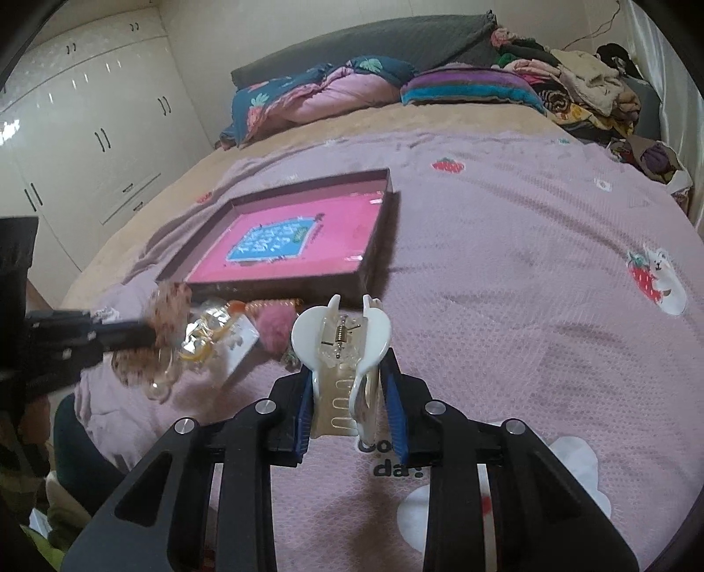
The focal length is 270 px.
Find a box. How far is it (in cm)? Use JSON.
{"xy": [309, 239], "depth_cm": 33.3}
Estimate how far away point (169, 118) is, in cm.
183.7
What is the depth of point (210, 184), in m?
0.82
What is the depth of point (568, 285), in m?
0.18
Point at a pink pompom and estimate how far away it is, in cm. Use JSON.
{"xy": [275, 320], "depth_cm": 21.0}
